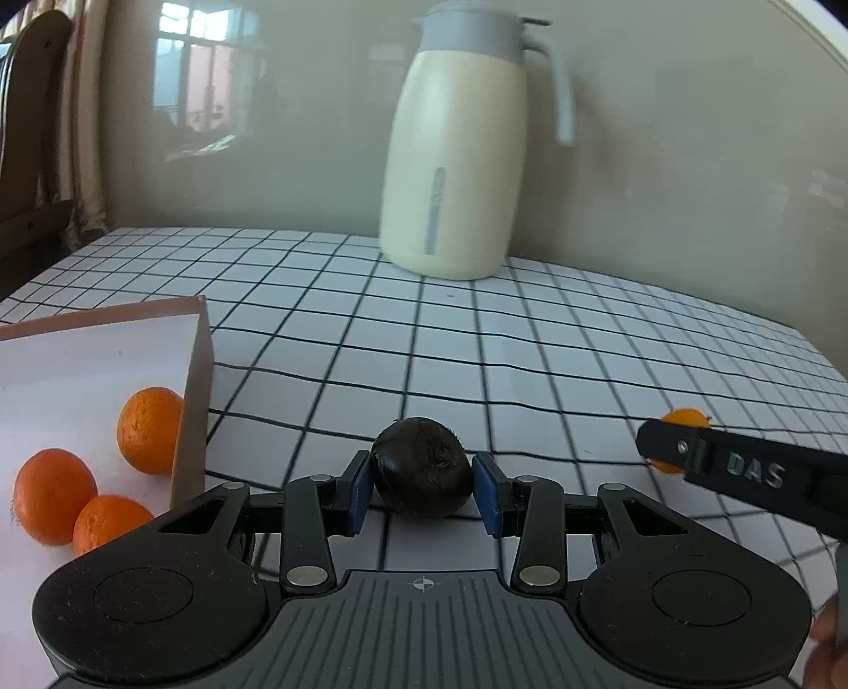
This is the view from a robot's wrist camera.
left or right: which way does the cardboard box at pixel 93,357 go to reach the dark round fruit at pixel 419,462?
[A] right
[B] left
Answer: [A] right
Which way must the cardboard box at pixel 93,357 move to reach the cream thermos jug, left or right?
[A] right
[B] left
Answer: [A] right
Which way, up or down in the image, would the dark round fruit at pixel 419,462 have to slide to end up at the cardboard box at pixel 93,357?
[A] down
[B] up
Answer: [B] up
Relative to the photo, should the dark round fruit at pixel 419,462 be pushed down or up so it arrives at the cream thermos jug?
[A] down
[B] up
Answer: [B] up
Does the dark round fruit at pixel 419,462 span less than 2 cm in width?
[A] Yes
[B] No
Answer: [B] No
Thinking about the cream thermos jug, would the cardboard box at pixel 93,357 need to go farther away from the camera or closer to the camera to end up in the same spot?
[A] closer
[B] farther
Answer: [B] farther
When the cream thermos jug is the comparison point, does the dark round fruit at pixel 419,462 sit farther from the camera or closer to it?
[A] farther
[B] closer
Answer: [B] closer
